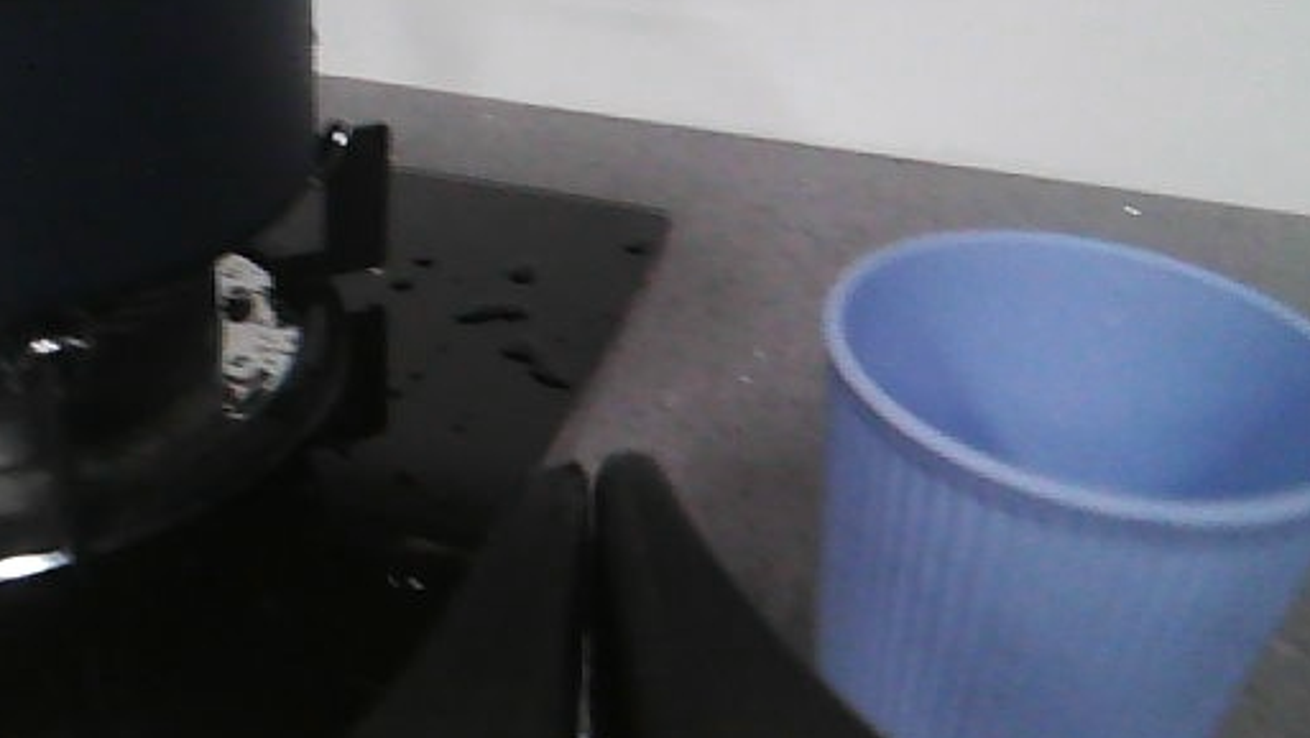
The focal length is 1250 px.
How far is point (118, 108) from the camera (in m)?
0.25
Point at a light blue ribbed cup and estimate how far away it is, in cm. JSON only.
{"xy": [1096, 450], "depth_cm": 24.3}
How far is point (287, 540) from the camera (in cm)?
29.4
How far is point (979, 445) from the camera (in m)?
0.25
